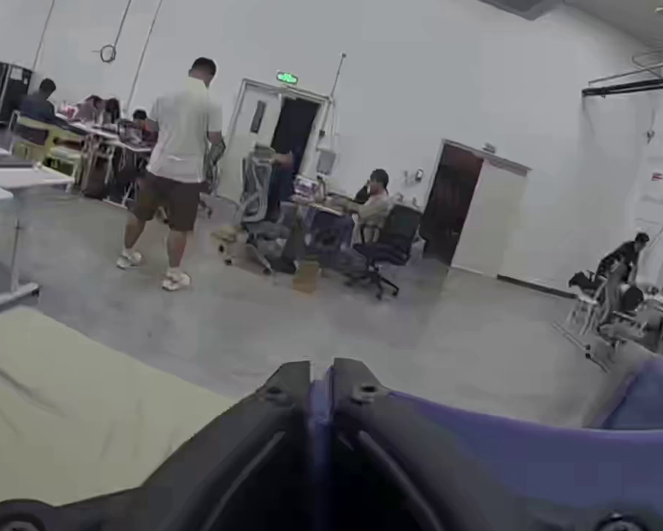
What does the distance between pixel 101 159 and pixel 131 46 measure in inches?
123.52

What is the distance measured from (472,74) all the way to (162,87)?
5.435 metres

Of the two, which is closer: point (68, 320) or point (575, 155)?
point (68, 320)

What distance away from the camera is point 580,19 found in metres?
6.035

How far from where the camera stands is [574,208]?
275.26 inches

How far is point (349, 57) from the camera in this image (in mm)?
6383

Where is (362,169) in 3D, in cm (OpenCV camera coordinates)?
(51.7, -158.7, 685.9)

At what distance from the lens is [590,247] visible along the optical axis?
282.26 inches

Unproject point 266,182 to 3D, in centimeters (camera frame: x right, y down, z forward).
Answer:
(-61.2, -76.5, 384.3)

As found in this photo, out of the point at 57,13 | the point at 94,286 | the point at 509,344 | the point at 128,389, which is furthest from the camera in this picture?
the point at 57,13

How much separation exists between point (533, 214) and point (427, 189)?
2067 millimetres

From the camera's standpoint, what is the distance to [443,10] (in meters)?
6.141

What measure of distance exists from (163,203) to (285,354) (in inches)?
55.38

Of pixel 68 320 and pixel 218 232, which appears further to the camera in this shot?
pixel 218 232

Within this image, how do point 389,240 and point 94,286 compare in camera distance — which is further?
point 389,240

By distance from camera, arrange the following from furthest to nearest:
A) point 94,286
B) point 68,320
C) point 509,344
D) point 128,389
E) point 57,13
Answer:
point 57,13 → point 509,344 → point 94,286 → point 68,320 → point 128,389

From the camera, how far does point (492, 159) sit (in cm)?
682.5

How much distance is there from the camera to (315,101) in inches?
257.93

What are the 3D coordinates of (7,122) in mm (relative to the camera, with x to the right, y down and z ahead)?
(-6192, -2420, 6104)

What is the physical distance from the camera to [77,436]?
0.866 m

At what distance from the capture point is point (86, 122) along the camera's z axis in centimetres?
480.6

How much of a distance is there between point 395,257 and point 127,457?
4103mm

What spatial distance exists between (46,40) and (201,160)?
21.971ft
